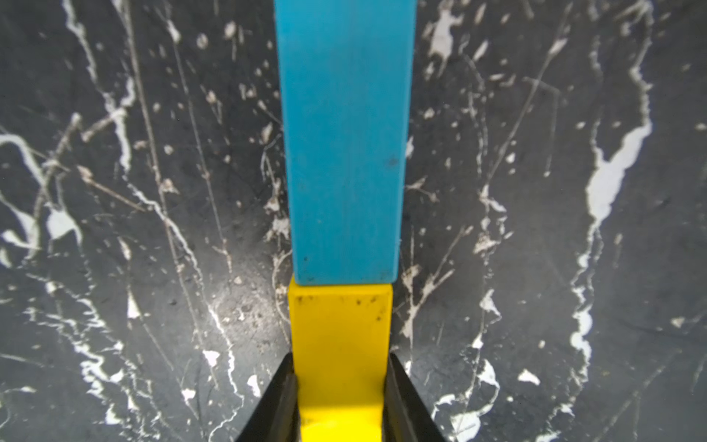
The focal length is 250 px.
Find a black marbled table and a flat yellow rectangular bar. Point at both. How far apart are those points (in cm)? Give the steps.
Black marbled table: pixel (153, 190), depth ≈ 7.5 cm
Flat yellow rectangular bar: pixel (340, 329), depth ≈ 7.3 cm
Offset across the image ≈ 6.8 cm
Depth offset = 7.5 − 7.3 = 0.2 cm
Straight-line distance = √(offset across the image² + depth offset²) = √(6.8² + 0.2²) = 6.8 cm
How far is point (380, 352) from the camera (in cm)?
7.6
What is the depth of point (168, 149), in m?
0.071
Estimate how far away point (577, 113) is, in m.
0.072
